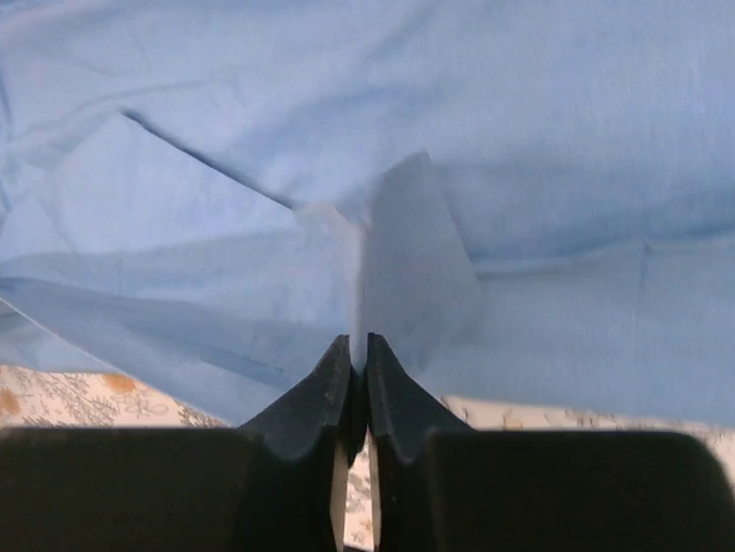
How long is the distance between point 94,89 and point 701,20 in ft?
1.096

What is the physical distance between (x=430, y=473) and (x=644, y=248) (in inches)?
8.60

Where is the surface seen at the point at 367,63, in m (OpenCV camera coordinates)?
(0.000, -0.105, 0.244)

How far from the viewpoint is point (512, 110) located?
0.221 m

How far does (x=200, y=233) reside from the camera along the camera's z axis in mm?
308

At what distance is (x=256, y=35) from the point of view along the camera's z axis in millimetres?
264

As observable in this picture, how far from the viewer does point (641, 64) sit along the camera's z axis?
19.6cm

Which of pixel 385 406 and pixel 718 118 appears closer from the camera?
pixel 385 406

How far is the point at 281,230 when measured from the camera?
289 millimetres

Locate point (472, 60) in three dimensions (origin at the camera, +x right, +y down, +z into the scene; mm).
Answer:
(47, -97, 223)

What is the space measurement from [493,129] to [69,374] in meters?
0.399

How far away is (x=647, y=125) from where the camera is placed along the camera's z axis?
0.659ft

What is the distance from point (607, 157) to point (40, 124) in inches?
14.44

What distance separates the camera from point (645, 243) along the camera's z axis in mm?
214

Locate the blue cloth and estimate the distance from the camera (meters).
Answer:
[361, 346], 0.131 meters

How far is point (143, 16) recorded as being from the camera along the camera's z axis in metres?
0.290

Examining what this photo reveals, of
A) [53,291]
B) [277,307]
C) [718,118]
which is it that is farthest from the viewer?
[53,291]

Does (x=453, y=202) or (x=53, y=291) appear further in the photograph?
(x=53, y=291)
